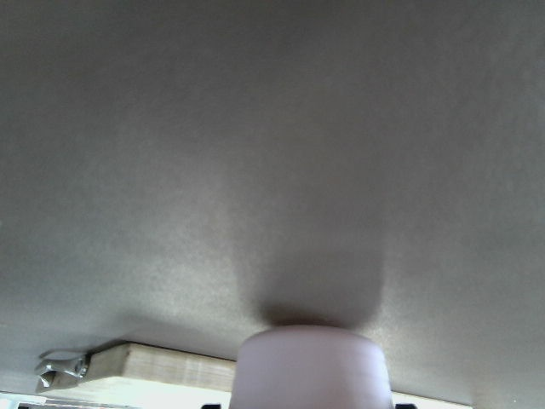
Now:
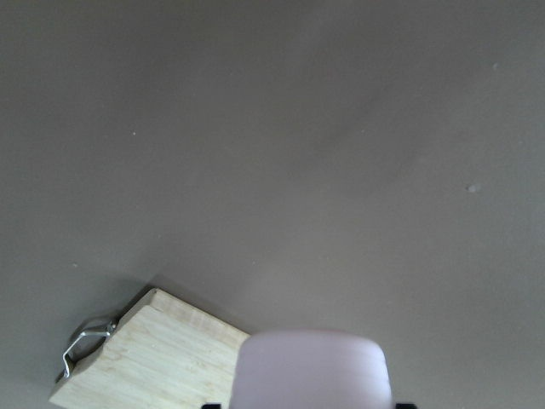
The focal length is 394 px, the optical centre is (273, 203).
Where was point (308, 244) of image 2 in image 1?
[359, 324]
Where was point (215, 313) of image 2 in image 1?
[217, 355]
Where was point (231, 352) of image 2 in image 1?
hidden
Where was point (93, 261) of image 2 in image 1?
[28, 322]
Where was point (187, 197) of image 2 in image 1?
[148, 286]
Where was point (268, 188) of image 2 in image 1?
[298, 282]
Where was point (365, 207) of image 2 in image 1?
[476, 301]
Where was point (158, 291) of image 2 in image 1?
[133, 350]
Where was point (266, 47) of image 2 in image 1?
[316, 69]
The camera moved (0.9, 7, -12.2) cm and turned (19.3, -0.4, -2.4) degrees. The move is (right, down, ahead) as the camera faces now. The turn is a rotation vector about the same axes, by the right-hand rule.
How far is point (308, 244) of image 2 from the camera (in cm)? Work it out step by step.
Same point in image 1: (359, 324)
Lens distortion: small
With the camera's turn undone = (359, 324) rotated by (-19.3, 0.4, 2.4) degrees = (369, 498)
Disparity in y = 498 - 244 = 254 px
Pixels from centre = 498 - 203 = 295 px
Depth = (focal length * move down - pixels from centre * move ahead) / disparity = (394 * 7 - 295 * (-12.2)) / 254 = (2758 - (-3599)) / 254 = 6357 / 254 = 25.0 cm
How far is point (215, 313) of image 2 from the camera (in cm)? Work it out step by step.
Same point in image 1: (217, 355)
Lens distortion: small
With the camera's turn undone = (217, 355) rotated by (-19.3, 0.4, 2.4) degrees = (197, 535)
Disparity in y = 535 - 313 = 222 px
Pixels from centre = 535 - 203 = 332 px
Depth = (focal length * move down - pixels from centre * move ahead) / disparity = (394 * 7 - 332 * (-12.2)) / 222 = (2758 - (-4050.4)) / 222 = 6808.4 / 222 = 30.7 cm
